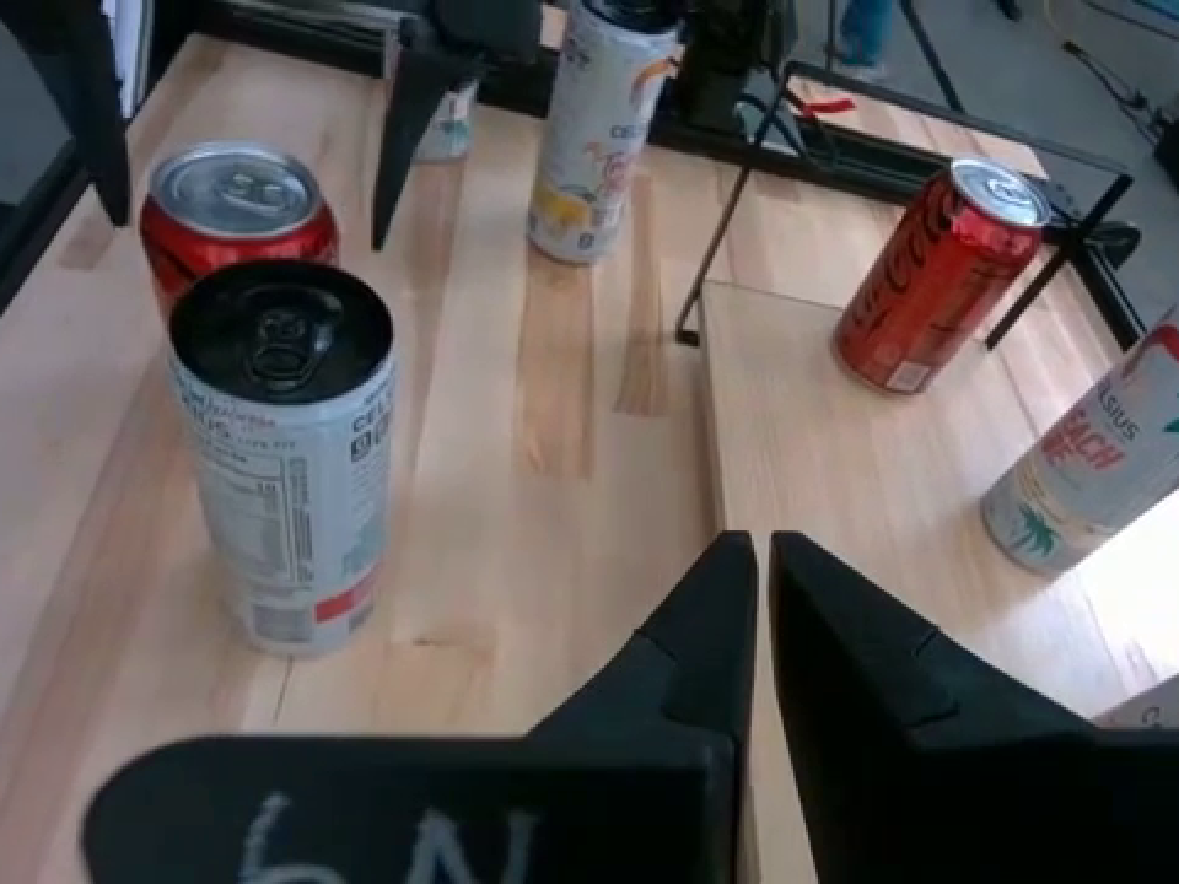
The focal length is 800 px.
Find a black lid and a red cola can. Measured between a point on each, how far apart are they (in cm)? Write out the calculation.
Black lid: pixel (281, 327), depth ~ 21.5 cm
Red cola can: pixel (964, 244), depth ~ 37.4 cm
Offset across the image ~ 24.4 cm
Depth offset = 37.4 - 21.5 = 15.9 cm
Distance = sqrt(offset across the image**2 + depth offset**2) = sqrt(24.4**2 + 15.9**2) = 29.1 cm
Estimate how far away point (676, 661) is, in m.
0.069
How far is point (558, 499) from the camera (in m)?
0.394
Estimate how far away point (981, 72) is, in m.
3.402
